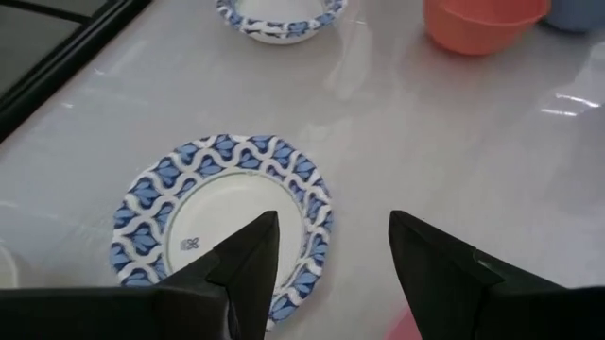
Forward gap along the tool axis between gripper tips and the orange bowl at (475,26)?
33.8 cm.
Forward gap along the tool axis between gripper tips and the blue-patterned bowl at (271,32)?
37.0 cm.
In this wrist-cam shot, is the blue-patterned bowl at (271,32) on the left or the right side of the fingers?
Left.
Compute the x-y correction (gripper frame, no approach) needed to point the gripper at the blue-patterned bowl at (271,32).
Left 5.9 cm, then up 9.5 cm.
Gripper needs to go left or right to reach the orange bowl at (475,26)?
Right.
